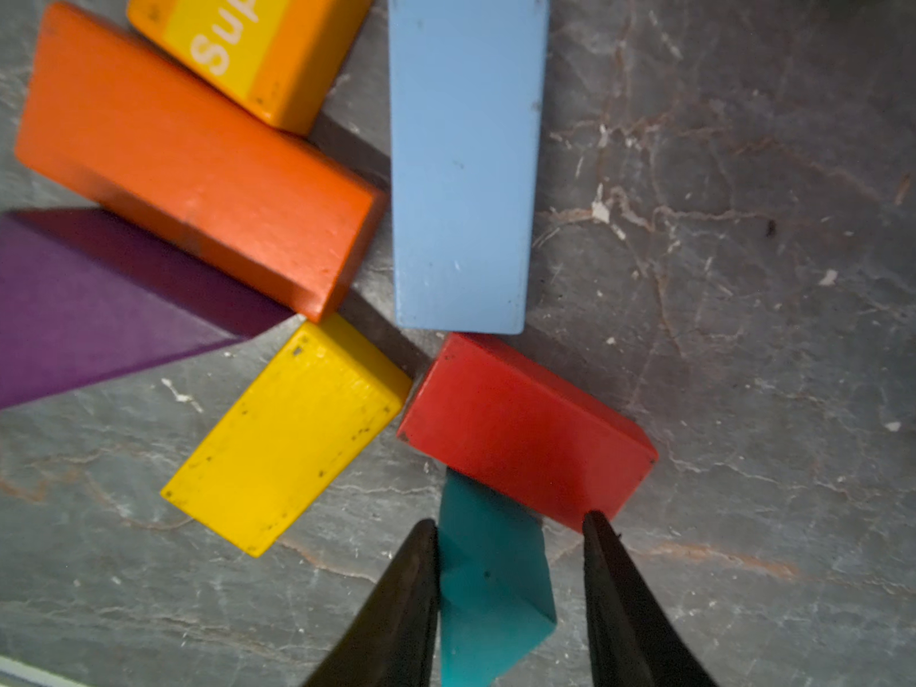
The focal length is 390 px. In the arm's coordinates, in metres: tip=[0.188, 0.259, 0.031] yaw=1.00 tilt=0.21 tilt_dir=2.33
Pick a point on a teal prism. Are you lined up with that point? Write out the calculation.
Teal prism: pixel (491, 583)
Where the gripper would land: (511, 552)
Offset right in the image ≈ -0.006 m
Offset up in the image ≈ 0.003 m
Image right, in the arm's axes = (cos(yaw), sin(yaw)) = (cos(1.00), sin(1.00)) = (0.540, 0.841)
Image up, in the arm's axes = (-sin(yaw), cos(yaw)) = (-0.841, 0.540)
Move = offset right × image right + offset up × image up = -0.006 × (0.540, 0.841) + 0.003 × (-0.841, 0.540) = (-0.006, -0.003) m
New position = tip + move = (0.188, 0.259) + (-0.006, -0.003) = (0.182, 0.256) m
Length of the move = √((-0.006)² + (-0.003)²) = 0.007 m
Lined up (within 0.02 m)? 0.007 < 0.02, so yes
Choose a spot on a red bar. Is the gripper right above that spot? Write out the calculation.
Red bar: pixel (521, 428)
Where the gripper would land: (511, 552)
Offset right in the image ≈ 0.002 m
Offset up in the image ≈ 0.029 m
Image right, in the arm's axes = (cos(yaw), sin(yaw)) = (cos(1.00), sin(1.00)) = (0.540, 0.841)
Image up, in the arm's axes = (-sin(yaw), cos(yaw)) = (-0.841, 0.540)
Move = offset right × image right + offset up × image up = 0.002 × (0.540, 0.841) + 0.029 × (-0.841, 0.540) = (-0.023, 0.017) m
New position = tip + move = (0.188, 0.259) + (-0.023, 0.017) = (0.165, 0.276) m
Length of the move = √((-0.023)² + 0.017²) = 0.029 m
Lined up (within 0.02 m)? 0.029 ≥ 0.02, so no
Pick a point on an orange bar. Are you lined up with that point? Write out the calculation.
Orange bar: pixel (195, 178)
Where the gripper would land: (511, 552)
Offset right in the image ≈ -0.061 m
Offset up in the image ≈ 0.081 m
Image right, in the arm's axes = (cos(yaw), sin(yaw)) = (cos(1.00), sin(1.00)) = (0.540, 0.841)
Image up, in the arm's axes = (-sin(yaw), cos(yaw)) = (-0.841, 0.540)
Move = offset right × image right + offset up × image up = -0.061 × (0.540, 0.841) + 0.081 × (-0.841, 0.540) = (-0.101, -0.008) m
New position = tip + move = (0.188, 0.259) + (-0.101, -0.008) = (0.087, 0.251) m
Length of the move = √((-0.101)² + (-0.008)²) = 0.101 m
Lined up (within 0.02 m)? 0.101 ≥ 0.02, so no
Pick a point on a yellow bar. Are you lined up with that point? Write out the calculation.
Yellow bar: pixel (289, 434)
Where the gripper would land: (511, 552)
Offset right in the image ≈ -0.053 m
Offset up in the image ≈ 0.028 m
Image right, in the arm's axes = (cos(yaw), sin(yaw)) = (cos(1.00), sin(1.00)) = (0.540, 0.841)
Image up, in the arm's axes = (-sin(yaw), cos(yaw)) = (-0.841, 0.540)
Move = offset right × image right + offset up × image up = -0.053 × (0.540, 0.841) + 0.028 × (-0.841, 0.540) = (-0.052, -0.029) m
New position = tip + move = (0.188, 0.259) + (-0.052, -0.029) = (0.136, 0.230) m
Length of the move = √((-0.052)² + (-0.029)²) = 0.060 m
Lined up (within 0.02 m)? 0.060 ≥ 0.02, so no
